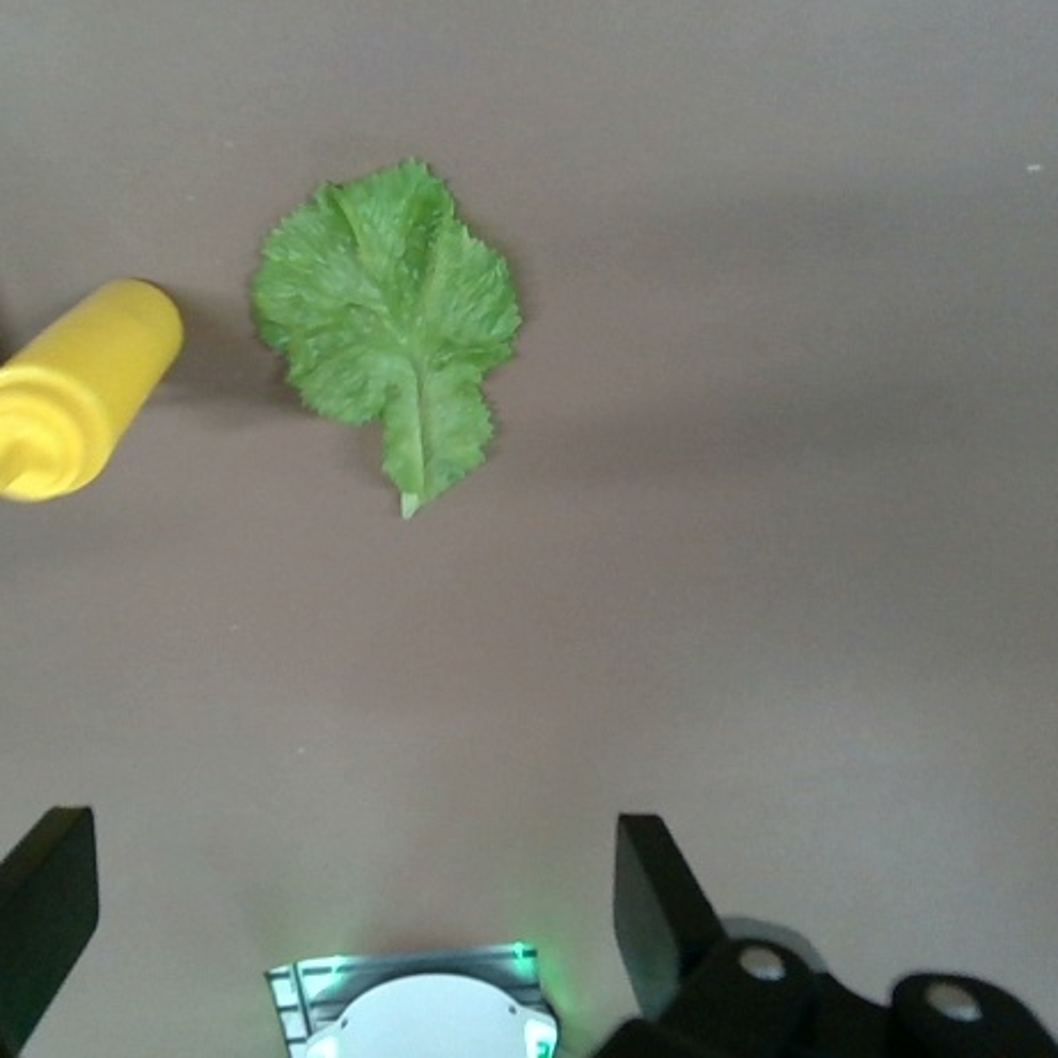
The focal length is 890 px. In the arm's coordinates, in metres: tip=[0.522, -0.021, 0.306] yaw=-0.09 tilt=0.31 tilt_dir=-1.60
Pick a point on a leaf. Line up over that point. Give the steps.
Leaf: at (388, 312)
Spot straight below the gripper: (380, 394)
Offset right in the picture ~ 0.005 m
Offset up in the picture ~ 0.037 m
Picture right, in the arm's axes = (cos(yaw), sin(yaw)) = (cos(-0.09), sin(-0.09)) = (0.996, -0.090)
Picture up, in the arm's axes = (-sin(yaw), cos(yaw)) = (0.090, 0.996)
Move = offset right * picture right + offset up * picture up = 0.005 * (0.996, -0.090) + 0.037 * (0.090, 0.996) = (0.008, 0.036) m
Goal = tip + move = (0.522, -0.021) + (0.008, 0.036) = (0.530, 0.015) m
Length of the move = sqrt(0.008**2 + 0.036**2) = 0.037 m
Lined up already (within 0.02 m)? 0.037 >= 0.02, so no
